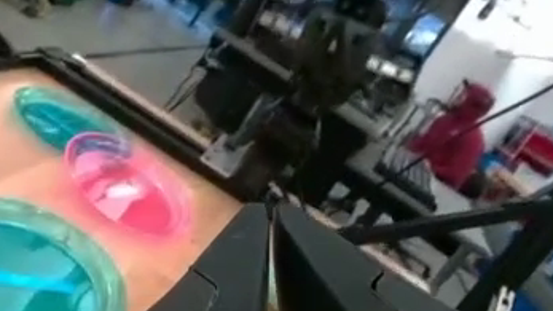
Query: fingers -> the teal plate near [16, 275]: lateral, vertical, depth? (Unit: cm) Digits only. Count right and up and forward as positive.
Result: (-15.6, -16.0, +21.9)
